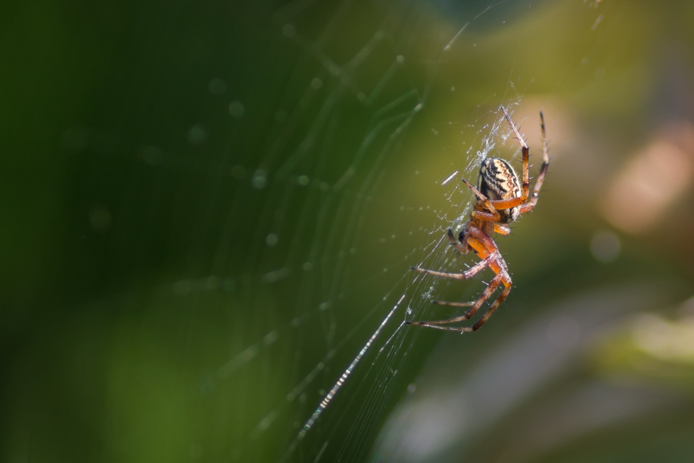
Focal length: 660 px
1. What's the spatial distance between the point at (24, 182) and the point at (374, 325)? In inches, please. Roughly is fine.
1 inch
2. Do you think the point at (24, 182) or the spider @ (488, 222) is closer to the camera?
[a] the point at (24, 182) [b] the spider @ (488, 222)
[a]
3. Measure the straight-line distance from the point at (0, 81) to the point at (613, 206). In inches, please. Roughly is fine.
2 inches
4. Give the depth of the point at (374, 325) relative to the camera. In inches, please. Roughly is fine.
2 inches
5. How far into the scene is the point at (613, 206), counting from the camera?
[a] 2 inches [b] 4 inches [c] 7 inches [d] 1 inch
[a]
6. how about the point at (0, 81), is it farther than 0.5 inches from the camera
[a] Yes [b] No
[a]
